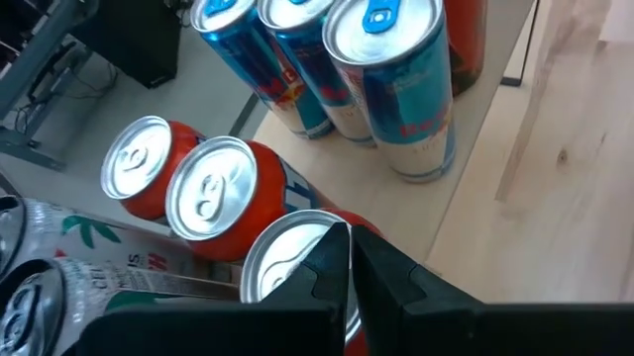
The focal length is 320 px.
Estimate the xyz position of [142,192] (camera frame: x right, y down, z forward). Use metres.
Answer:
(-0.099, 0.006, 0.177)

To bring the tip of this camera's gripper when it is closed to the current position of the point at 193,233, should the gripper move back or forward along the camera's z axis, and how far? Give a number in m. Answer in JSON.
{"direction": "forward", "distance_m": 0.042}

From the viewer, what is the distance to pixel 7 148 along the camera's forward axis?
2178 millimetres

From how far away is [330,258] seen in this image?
0.076 m

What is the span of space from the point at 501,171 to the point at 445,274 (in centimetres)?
13.2

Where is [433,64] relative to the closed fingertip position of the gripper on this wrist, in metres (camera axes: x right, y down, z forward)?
(0.039, -0.069, 0.028)

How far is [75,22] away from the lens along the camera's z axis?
1.785 meters

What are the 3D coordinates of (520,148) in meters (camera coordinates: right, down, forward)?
(0.226, -0.036, 0.358)

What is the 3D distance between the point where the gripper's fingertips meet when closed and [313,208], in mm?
74

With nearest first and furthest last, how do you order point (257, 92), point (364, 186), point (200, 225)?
point (200, 225)
point (257, 92)
point (364, 186)

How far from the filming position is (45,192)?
2.340 m

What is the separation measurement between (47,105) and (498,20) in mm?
3042

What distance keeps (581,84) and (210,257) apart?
427 millimetres

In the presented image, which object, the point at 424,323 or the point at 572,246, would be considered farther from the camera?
the point at 572,246

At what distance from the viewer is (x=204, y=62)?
2123 mm

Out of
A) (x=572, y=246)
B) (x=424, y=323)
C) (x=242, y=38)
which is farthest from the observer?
(x=572, y=246)

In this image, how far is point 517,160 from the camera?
0.354 meters

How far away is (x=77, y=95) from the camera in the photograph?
2587mm

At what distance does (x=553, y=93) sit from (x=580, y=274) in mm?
203

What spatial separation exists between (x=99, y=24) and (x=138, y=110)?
1.959 ft

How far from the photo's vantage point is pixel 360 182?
0.855 feet

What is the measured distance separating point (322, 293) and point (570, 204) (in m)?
0.361

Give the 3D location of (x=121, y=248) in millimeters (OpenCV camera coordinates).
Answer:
(-116, 40, 187)

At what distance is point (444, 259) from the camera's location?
34.7 centimetres

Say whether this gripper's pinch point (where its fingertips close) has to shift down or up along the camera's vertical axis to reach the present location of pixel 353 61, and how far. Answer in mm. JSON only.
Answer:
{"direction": "up", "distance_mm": 69}

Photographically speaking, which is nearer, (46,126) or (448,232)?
(448,232)

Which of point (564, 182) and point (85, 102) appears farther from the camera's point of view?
point (85, 102)
